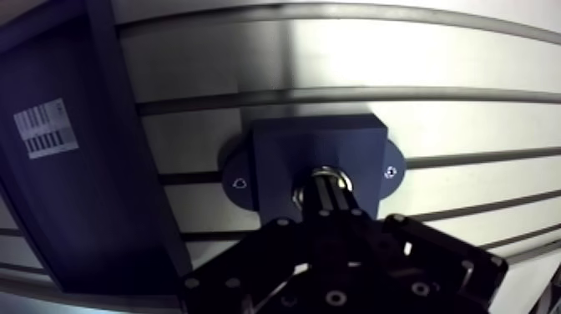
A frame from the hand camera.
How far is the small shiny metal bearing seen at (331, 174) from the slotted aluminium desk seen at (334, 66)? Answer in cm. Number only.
6.1
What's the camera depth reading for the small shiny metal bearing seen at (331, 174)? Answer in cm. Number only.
17.5
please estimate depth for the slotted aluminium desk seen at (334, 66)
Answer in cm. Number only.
17.6
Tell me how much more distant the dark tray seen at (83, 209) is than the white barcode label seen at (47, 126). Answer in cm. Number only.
3.1
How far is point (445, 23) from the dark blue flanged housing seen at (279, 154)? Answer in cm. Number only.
13.4
